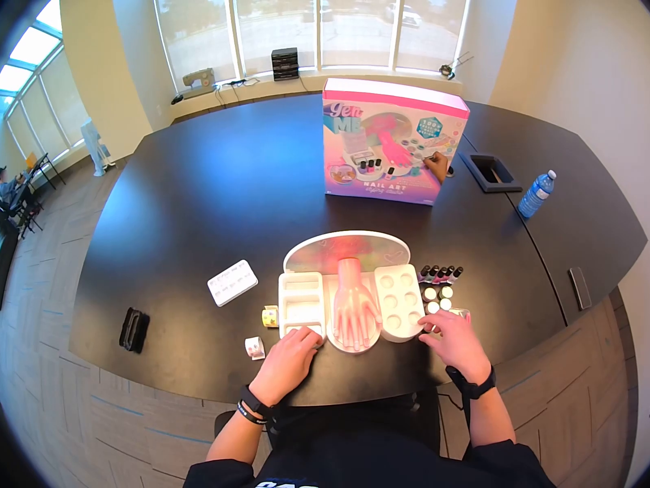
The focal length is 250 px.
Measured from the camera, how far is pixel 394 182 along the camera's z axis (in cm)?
61.2

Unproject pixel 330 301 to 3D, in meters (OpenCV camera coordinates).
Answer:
(0.010, 0.118, 0.501)

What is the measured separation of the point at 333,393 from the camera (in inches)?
16.63

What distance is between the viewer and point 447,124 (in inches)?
17.32

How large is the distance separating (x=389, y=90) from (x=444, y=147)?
0.598 feet

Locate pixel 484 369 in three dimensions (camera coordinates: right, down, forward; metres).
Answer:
(0.248, 0.202, 0.298)

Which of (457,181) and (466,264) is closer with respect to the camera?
(466,264)

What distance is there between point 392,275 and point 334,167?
0.973 feet

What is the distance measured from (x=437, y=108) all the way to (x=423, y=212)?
32.3 centimetres

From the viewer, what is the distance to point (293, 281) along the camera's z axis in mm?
514

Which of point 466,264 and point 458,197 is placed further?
point 458,197

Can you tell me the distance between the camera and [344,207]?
69.8cm

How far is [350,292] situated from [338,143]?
1.073ft

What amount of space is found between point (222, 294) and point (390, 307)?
37.0 cm

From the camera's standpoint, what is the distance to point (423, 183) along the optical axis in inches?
23.21

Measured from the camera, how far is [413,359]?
0.466 metres

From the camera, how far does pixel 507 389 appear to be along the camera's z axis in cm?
96.2

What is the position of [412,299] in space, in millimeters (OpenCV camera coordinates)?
(176, 114, 475)

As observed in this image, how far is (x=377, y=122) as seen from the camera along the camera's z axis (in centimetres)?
47.4

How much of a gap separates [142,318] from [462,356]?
27.72 inches
